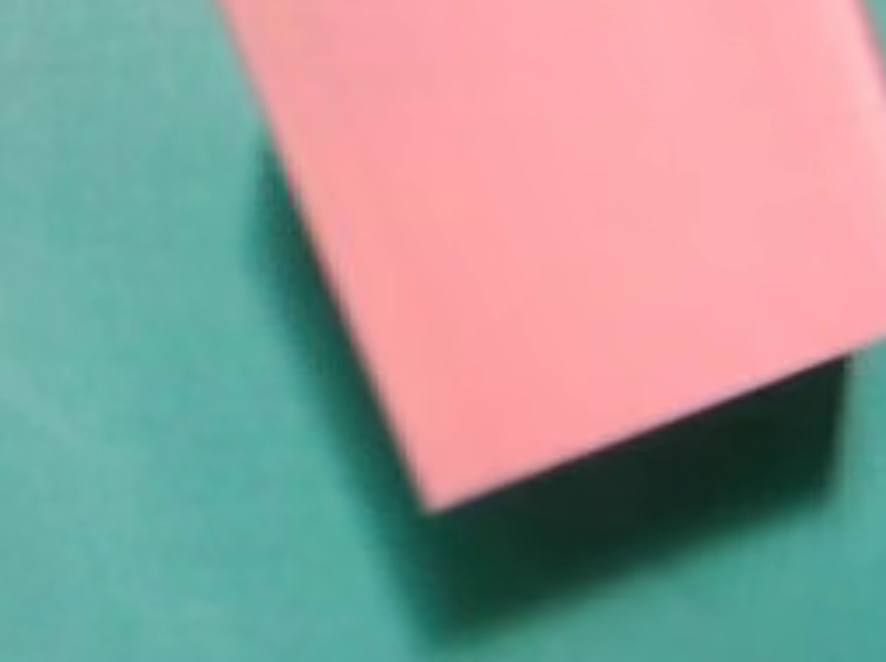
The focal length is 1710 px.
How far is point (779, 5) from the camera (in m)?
0.083
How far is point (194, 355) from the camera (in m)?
0.115
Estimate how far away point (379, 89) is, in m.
0.084
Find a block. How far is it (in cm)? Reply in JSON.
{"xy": [562, 54], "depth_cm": 8.5}
